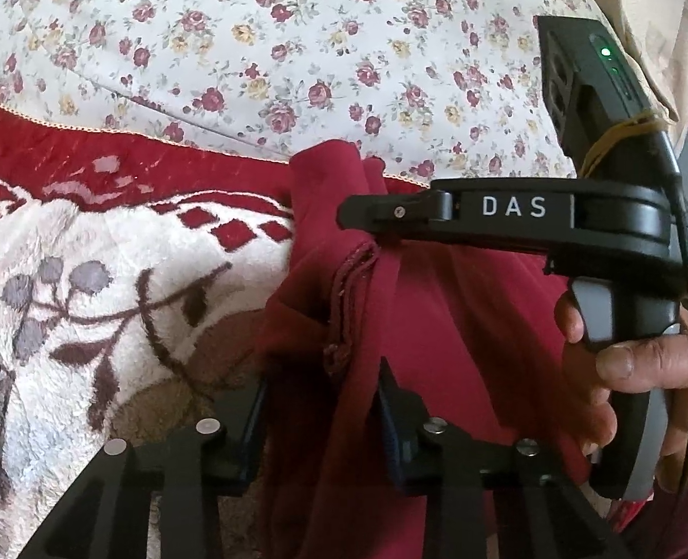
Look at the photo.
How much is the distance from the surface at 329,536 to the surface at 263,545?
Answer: 3.4 centimetres.
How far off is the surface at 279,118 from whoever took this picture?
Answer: 28.9 centimetres.
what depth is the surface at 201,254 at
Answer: 17.9 centimetres.
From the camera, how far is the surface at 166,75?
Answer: 22.7 centimetres.
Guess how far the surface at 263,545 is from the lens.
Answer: 9.3 centimetres.
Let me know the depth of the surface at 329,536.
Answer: 8.5 centimetres.
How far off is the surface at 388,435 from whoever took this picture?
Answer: 8.2 centimetres.
